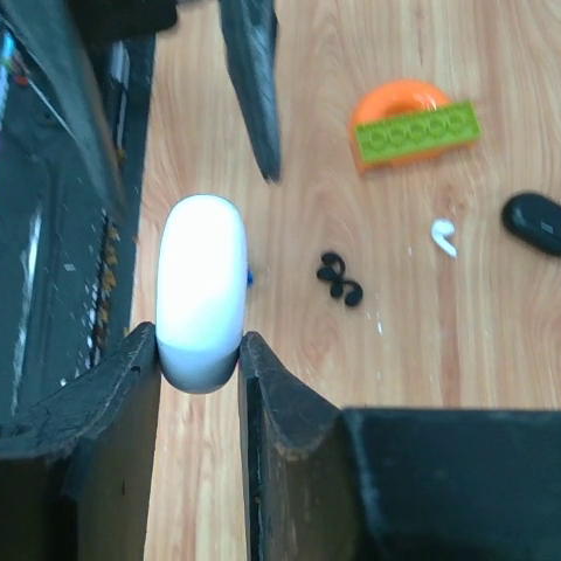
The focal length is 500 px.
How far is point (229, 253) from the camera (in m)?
0.121
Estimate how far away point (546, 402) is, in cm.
38.3
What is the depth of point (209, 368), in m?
0.124
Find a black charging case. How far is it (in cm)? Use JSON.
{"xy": [547, 224], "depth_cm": 38.7}
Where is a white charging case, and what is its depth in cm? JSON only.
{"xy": [201, 281], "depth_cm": 11.8}
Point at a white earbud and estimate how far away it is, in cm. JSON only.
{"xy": [443, 237], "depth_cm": 41.8}
